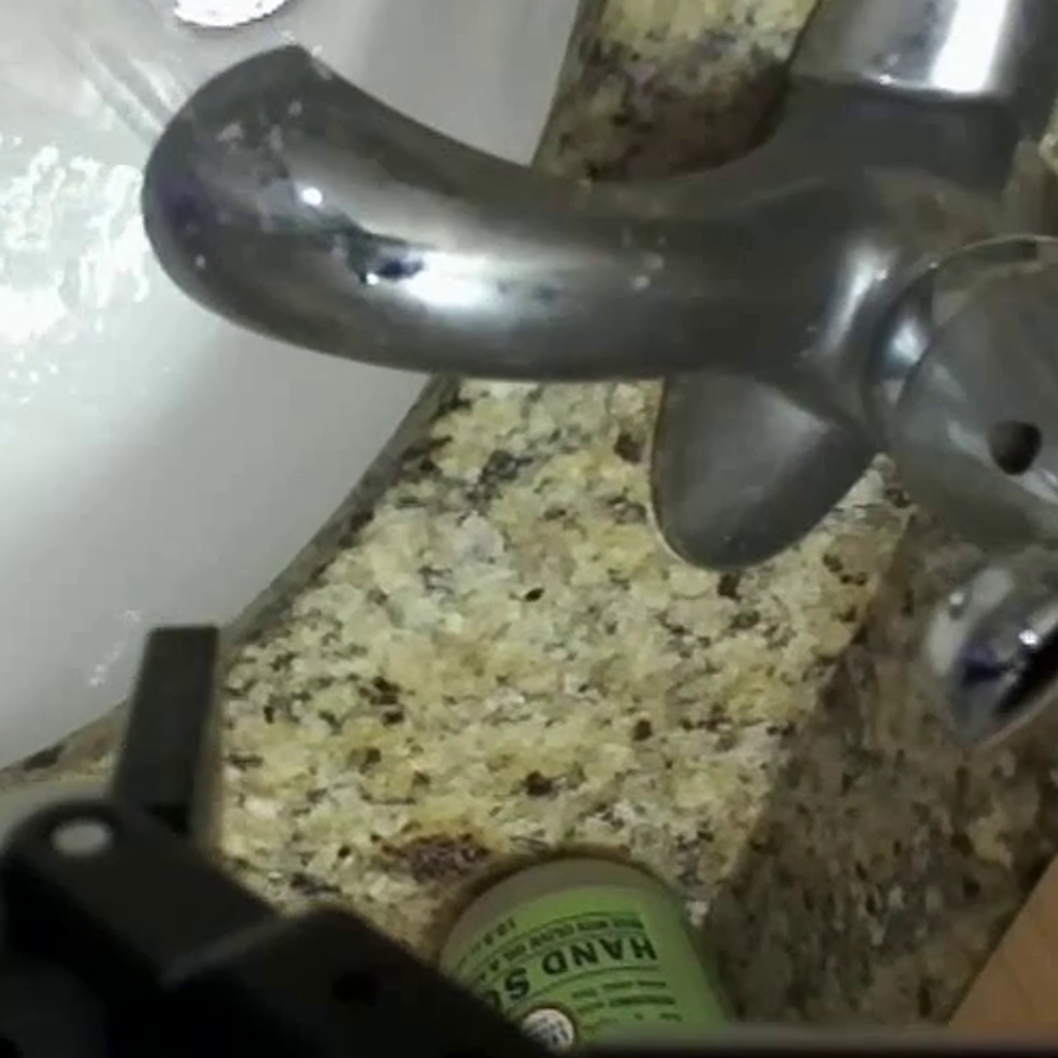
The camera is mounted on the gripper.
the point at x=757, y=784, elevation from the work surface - 0.0cm.
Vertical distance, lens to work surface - 26.8cm.
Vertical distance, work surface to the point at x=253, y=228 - 6.9cm.
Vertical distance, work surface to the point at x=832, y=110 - 2.3cm.
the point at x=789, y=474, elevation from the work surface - 1.6cm.
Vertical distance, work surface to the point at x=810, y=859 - 2.3cm.
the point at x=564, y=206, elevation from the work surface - 7.0cm.
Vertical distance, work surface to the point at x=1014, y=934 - 8.3cm.
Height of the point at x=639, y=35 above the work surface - 0.0cm.
